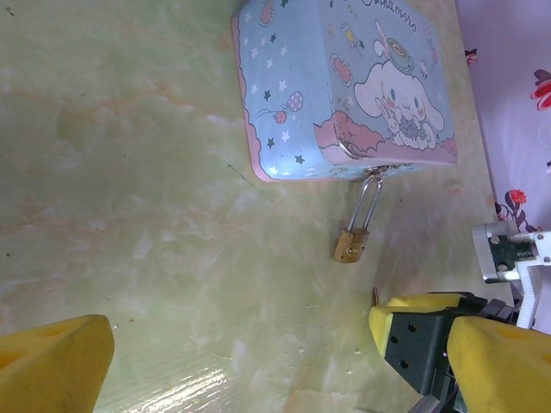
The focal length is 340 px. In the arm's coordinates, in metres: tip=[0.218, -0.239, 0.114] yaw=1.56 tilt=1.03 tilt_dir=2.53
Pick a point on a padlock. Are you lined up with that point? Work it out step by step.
Padlock: at (350, 244)
Where the gripper would land if lowered vertically: (140, 304)
Error right in the image ≈ 0.151 m
Error up in the image ≈ 0.046 m
Image right, in the arm's axes = (cos(yaw), sin(yaw)) = (cos(1.56), sin(1.56)) = (0.011, 1.000)
Image up, in the arm's axes = (-sin(yaw), cos(yaw)) = (-1.000, 0.011)
Move = error right * image right + error up * image up = 0.151 * (0.011, 1.000) + 0.046 * (-1.000, 0.011) = (-0.044, 0.152) m
New position = tip + move = (0.218, -0.239) + (-0.044, 0.152) = (0.174, -0.087) m
Distance to move = sqrt((-0.044)^2 + 0.152^2) = 0.158 m
Lined up (within 0.02 m)? 0.158 >= 0.02, so no
